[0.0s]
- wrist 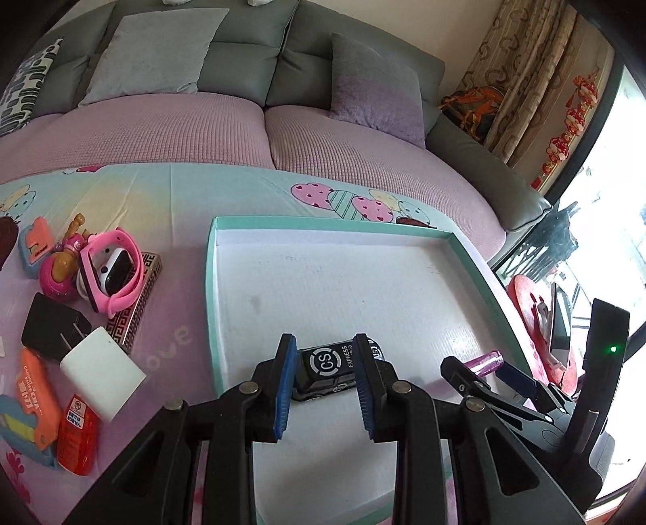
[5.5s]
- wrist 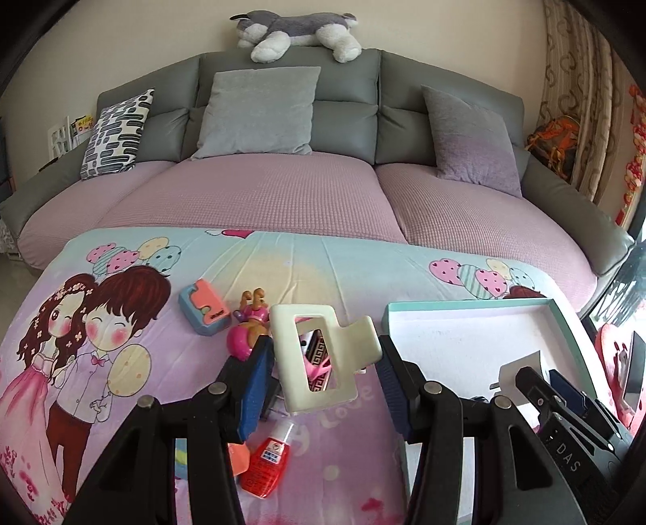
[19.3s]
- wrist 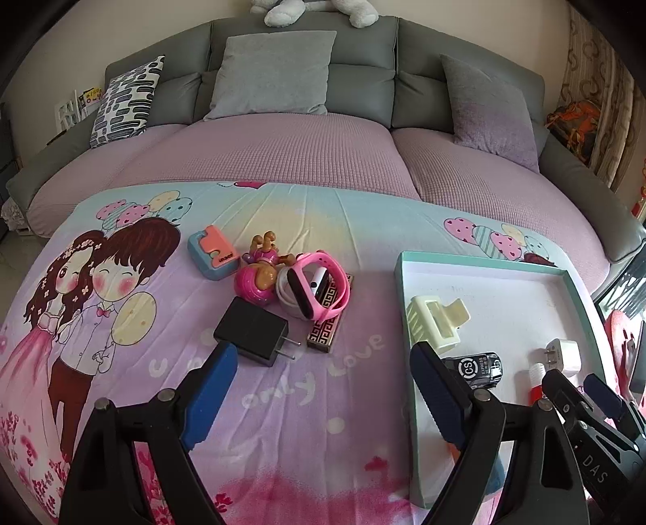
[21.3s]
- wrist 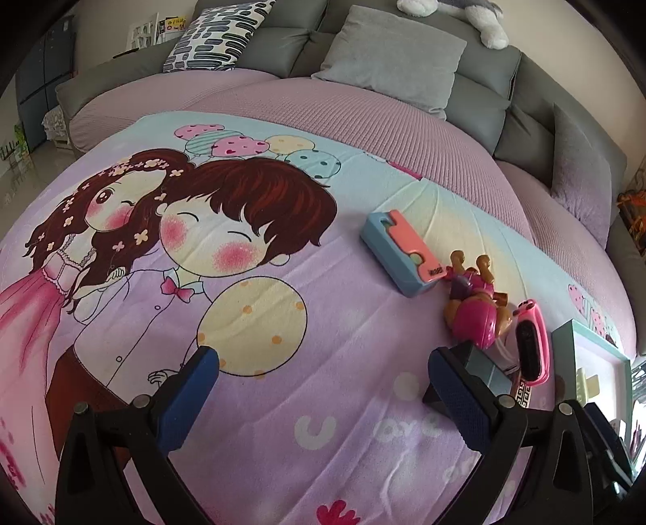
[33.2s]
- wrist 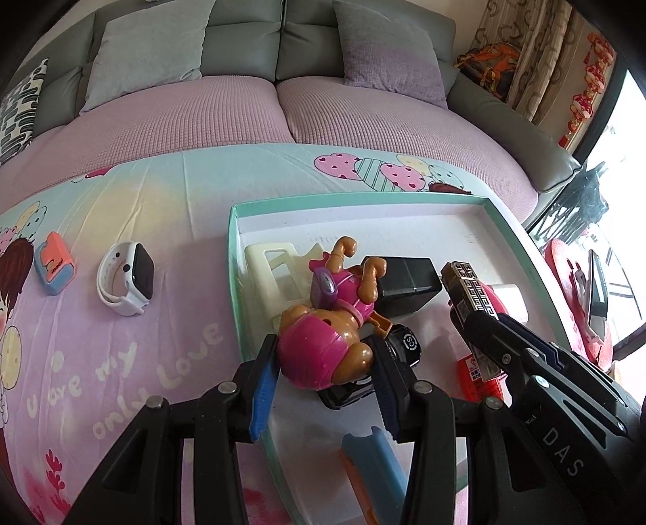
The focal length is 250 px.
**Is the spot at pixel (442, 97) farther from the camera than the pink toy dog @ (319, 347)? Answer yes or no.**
Yes.

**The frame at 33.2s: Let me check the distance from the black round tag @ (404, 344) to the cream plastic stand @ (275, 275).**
Around 9 cm.

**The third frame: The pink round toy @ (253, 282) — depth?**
Around 20 cm.

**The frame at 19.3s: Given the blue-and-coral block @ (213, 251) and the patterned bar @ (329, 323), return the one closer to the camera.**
The patterned bar.

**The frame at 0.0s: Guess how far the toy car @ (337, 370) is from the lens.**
Around 14 cm.

